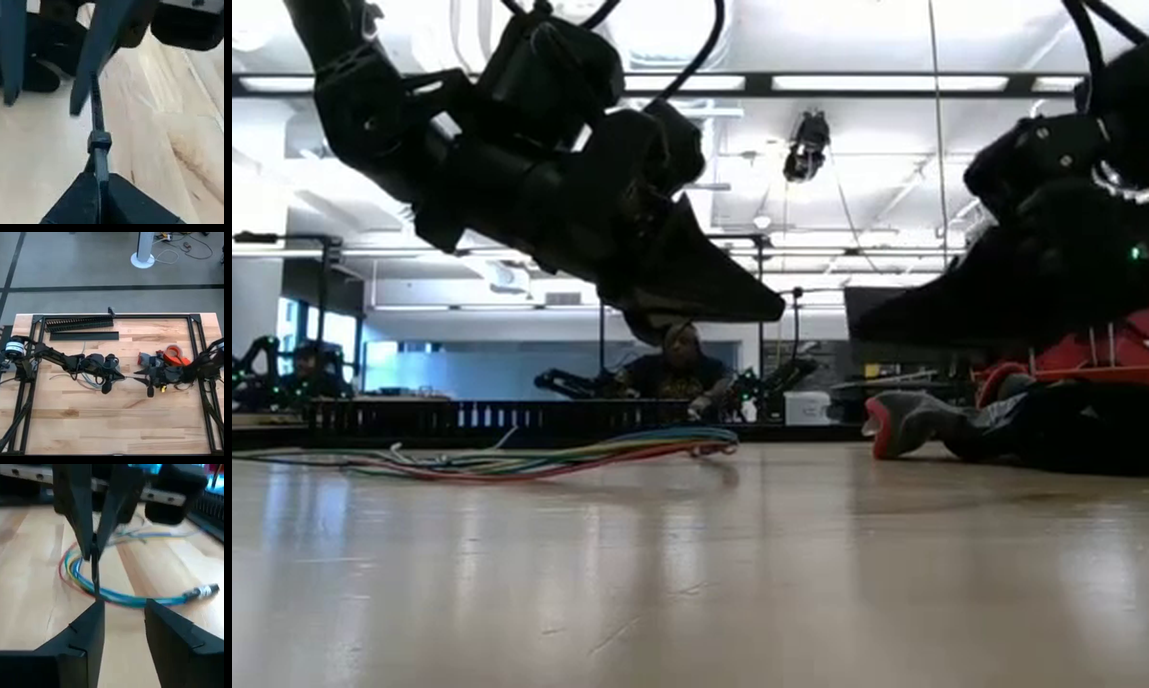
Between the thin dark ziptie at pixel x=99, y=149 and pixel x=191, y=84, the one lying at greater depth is pixel x=191, y=84.
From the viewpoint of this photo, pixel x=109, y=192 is 9 centimeters away.
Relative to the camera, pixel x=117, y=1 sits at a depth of 17 centimeters.
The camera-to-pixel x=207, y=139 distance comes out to 28 centimeters.
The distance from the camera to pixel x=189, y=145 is 27 centimeters.
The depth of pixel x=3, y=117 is 24 centimeters.
